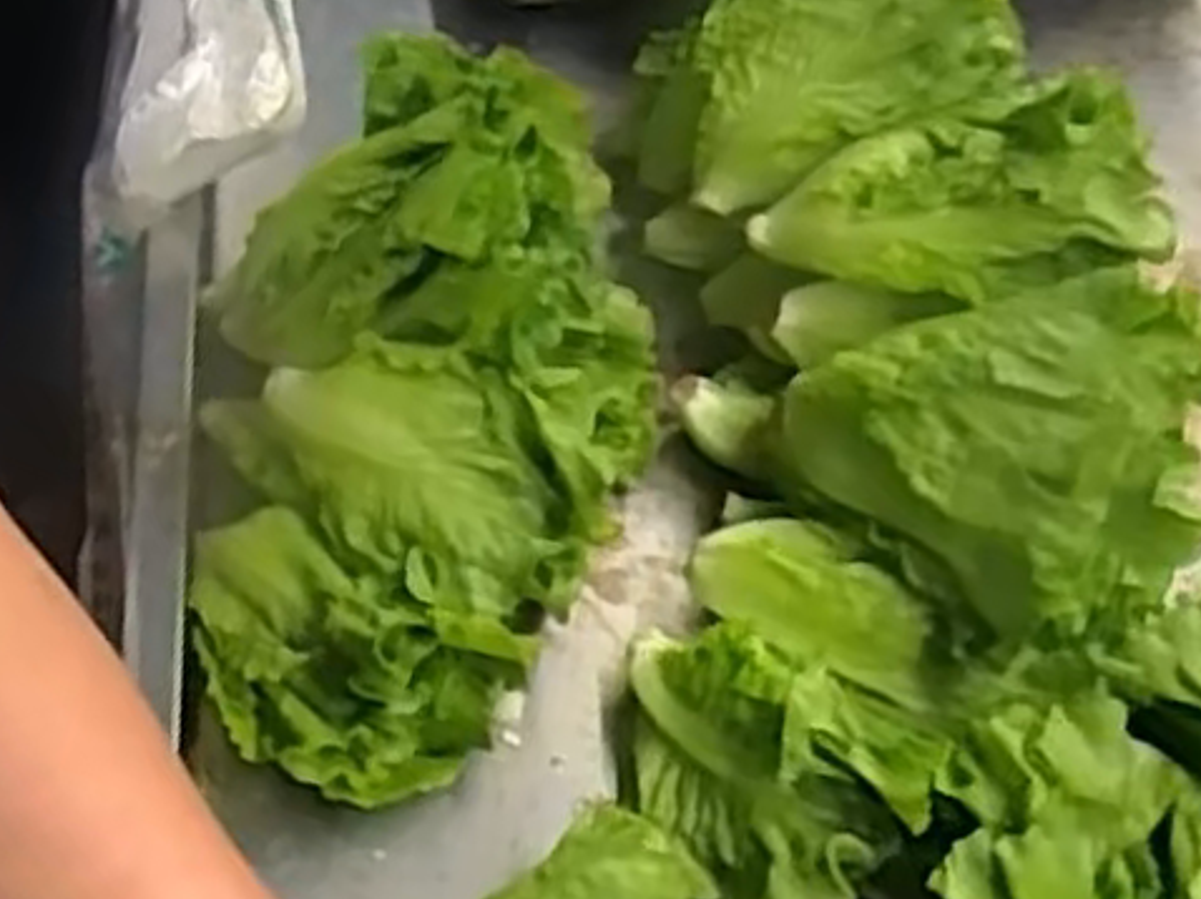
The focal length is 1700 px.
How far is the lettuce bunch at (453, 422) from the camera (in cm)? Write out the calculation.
Edges: (580, 96), (224, 738)
True span ≈ 23.9 cm
Span in pixels = √((580 - 224)² + (738 - 96)²) = 734 px
Depth = focal length · true span / span in pixels = 1700 · 23.9 / 734 = 55.4 cm
